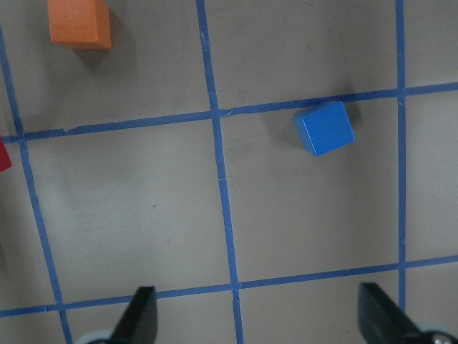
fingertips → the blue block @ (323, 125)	26.0 cm
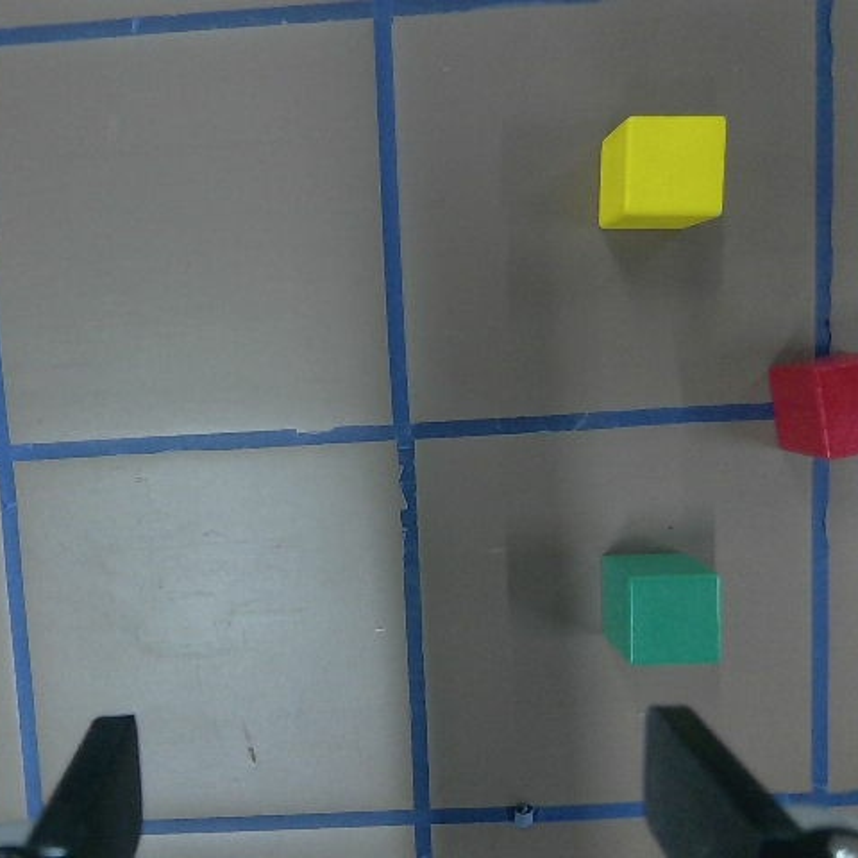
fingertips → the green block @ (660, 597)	32.8 cm
